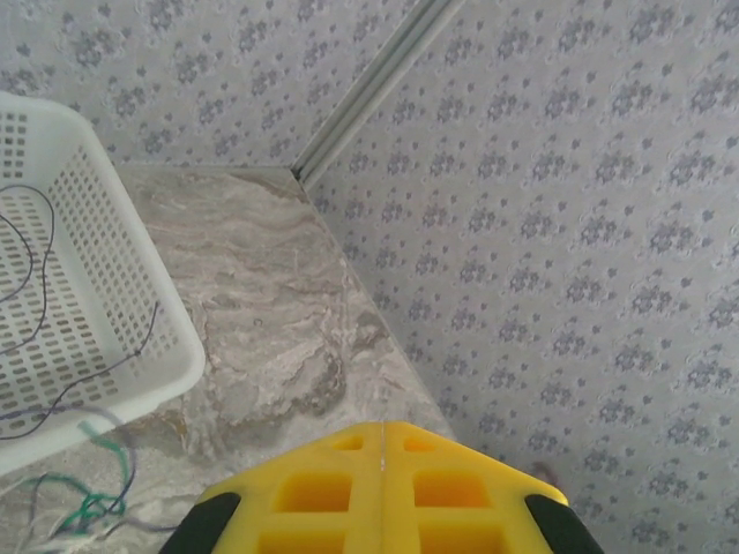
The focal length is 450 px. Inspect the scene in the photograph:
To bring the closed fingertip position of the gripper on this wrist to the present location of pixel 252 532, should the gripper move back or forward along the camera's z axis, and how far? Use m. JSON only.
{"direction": "back", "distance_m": 0.037}

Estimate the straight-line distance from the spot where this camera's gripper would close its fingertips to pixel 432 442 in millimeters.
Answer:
16

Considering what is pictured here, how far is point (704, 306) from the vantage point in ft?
1.871

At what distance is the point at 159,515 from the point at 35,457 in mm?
157

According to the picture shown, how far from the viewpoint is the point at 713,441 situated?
59.1cm

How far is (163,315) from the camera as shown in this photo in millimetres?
441

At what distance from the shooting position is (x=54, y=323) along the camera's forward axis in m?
0.452

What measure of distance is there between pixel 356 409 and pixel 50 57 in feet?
1.803

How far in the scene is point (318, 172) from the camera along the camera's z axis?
2.974 feet

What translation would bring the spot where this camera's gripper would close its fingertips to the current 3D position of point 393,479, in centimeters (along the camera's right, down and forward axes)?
(0.1, -0.5, -2.5)

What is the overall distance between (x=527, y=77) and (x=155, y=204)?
1.822ft

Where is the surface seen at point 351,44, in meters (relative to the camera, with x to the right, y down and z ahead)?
(-0.036, -0.357, 0.690)

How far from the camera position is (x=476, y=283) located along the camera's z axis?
2.466ft

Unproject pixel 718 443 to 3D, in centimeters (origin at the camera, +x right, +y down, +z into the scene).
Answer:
(45.1, 21.8, 58.8)

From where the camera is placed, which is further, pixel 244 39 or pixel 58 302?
pixel 244 39

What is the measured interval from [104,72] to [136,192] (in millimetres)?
158

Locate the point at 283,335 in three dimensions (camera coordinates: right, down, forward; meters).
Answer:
(-0.129, 0.081, 0.639)

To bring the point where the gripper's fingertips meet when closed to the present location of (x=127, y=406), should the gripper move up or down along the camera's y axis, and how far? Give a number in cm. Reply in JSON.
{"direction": "down", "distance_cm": 6.9}

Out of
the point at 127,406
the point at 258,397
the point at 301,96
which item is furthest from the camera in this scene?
the point at 301,96

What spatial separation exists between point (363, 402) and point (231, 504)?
0.622 meters

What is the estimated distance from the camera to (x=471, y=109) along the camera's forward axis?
704mm

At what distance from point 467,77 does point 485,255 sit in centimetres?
27.9

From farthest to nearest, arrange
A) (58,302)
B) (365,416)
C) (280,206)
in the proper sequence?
(280,206)
(365,416)
(58,302)

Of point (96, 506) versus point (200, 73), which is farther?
point (200, 73)

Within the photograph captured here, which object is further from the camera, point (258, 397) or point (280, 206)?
point (280, 206)

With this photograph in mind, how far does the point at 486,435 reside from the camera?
78.6 cm

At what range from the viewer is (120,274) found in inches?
18.38
